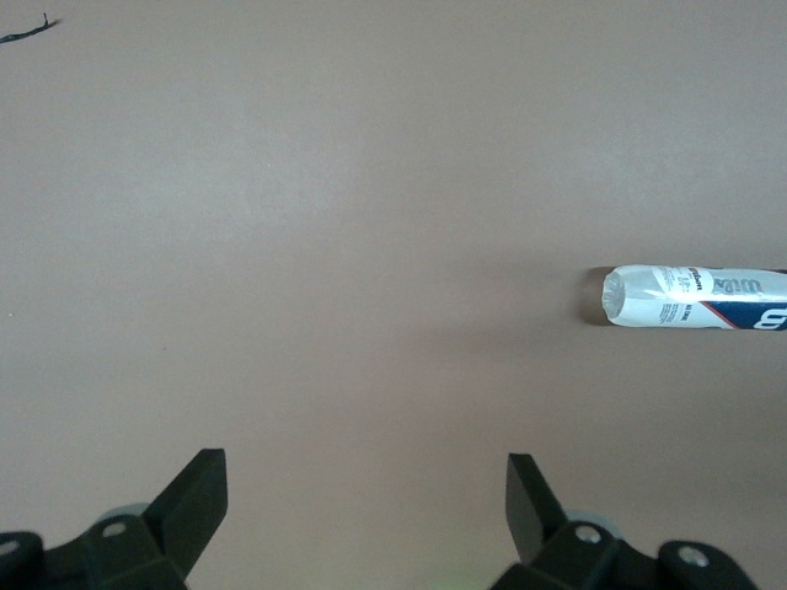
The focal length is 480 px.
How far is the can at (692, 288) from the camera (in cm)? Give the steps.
Actual size ~ 7.1 cm
Endpoints: (692, 327), (693, 267)
Size in the image = sqrt((693 - 692)**2 + (327 - 267)**2) = 60 px
Depth = focal length * actual size / size in the image = 480 * 7.1 / 60 = 56.8 cm
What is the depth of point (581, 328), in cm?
62.3
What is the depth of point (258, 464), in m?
0.64
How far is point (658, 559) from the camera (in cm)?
9.9
